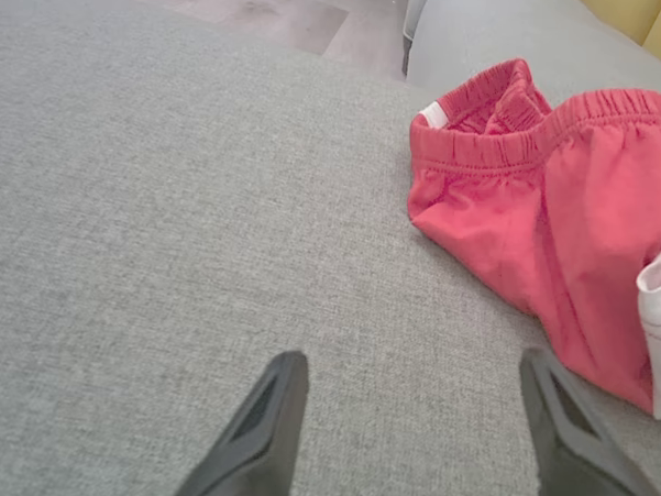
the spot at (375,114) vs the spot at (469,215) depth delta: 108 mm
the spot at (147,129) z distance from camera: 250 mm
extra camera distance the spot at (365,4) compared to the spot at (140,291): 2340 mm
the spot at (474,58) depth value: 750 mm
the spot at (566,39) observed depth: 872 mm
